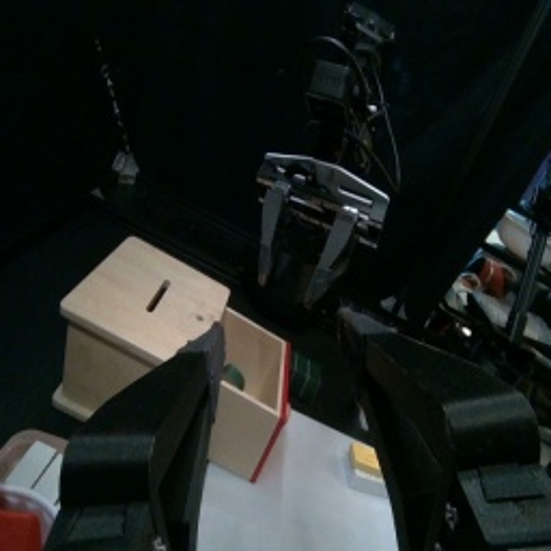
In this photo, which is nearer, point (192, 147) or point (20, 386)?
point (20, 386)

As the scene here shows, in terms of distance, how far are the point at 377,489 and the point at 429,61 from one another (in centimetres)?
60.5

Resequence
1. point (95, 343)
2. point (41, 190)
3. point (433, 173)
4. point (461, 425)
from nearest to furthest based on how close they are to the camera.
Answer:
point (461, 425), point (95, 343), point (41, 190), point (433, 173)

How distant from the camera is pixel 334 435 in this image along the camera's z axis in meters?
0.523

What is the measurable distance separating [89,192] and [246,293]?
340 mm

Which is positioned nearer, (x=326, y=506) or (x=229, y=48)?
(x=326, y=506)

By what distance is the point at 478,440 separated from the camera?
0.235ft

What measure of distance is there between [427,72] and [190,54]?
0.482m

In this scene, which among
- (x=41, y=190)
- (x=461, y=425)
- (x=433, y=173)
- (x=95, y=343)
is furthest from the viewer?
(x=433, y=173)

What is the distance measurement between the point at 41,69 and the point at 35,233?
181 mm

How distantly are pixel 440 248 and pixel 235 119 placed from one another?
51.4 centimetres

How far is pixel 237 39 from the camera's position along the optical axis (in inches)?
26.43

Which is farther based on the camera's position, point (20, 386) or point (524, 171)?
point (524, 171)

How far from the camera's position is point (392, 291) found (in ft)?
2.785

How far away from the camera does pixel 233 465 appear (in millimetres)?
409

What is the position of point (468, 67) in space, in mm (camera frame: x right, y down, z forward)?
(380, -314, 663)

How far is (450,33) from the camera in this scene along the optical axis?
2.128 feet

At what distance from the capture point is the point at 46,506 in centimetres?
27.9

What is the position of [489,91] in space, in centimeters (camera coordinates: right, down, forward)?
(42.5, -27.9, 66.6)

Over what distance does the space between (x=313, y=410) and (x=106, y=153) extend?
0.545m

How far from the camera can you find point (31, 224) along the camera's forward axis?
1.687ft

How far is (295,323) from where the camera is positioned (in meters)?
0.672

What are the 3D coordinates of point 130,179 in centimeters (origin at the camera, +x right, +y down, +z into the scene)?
(-33.1, -16.7, 75.9)
